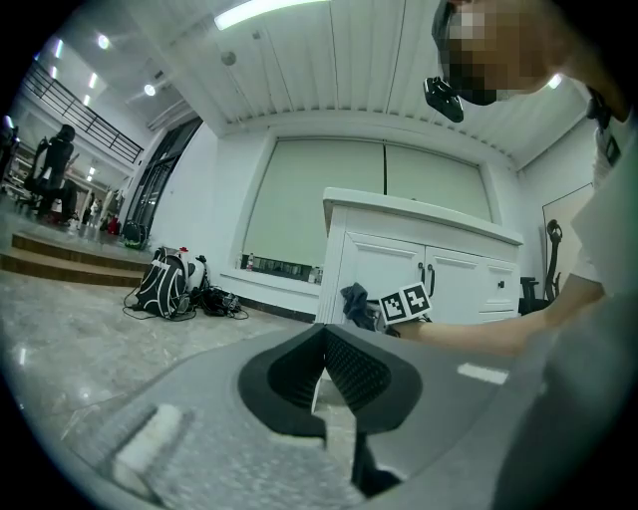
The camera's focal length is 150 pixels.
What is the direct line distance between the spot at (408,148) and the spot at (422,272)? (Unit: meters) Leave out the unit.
2.34
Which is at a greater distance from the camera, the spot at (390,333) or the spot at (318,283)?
spot at (318,283)
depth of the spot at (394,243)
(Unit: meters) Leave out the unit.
0.46
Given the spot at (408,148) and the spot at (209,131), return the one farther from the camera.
spot at (209,131)
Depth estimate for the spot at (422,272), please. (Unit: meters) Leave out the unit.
0.43
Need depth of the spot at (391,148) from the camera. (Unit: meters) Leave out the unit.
1.83
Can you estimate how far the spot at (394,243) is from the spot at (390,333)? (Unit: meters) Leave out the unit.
0.28
